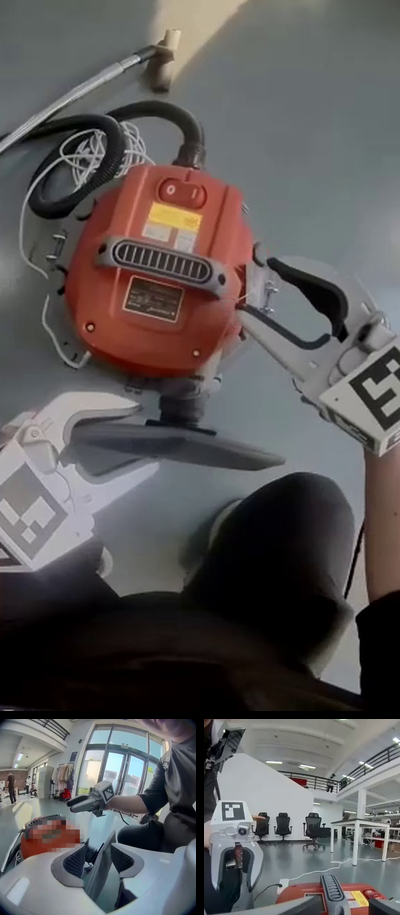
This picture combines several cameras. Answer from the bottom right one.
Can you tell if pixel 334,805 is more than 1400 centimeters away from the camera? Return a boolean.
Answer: False
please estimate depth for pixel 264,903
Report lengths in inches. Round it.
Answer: Somewhere near 26 inches.
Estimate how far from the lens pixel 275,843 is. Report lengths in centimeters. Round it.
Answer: Roughly 404 centimeters from the viewpoint.
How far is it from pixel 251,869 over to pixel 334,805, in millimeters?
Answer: Best guess: 6944 millimeters.
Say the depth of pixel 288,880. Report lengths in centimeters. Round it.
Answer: It's roughly 103 centimeters from the lens.
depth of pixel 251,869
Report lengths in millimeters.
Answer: Approximately 193 millimeters.
